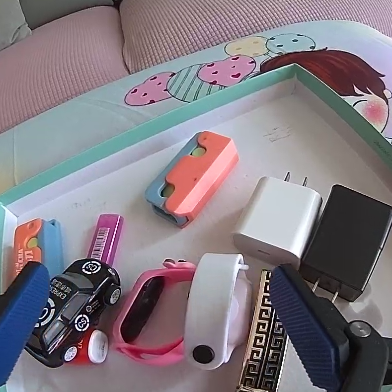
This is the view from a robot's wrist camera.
measured distance the purple stick at (106, 236) to the gold-and-black patterned bar at (260, 356) (centimetres):
12.7
the gold-and-black patterned bar at (260, 356) distance to camera (centimetres):
12.5
farther one between the orange-blue case at (194, 171) and the pink watch at (146, 306):
orange-blue case
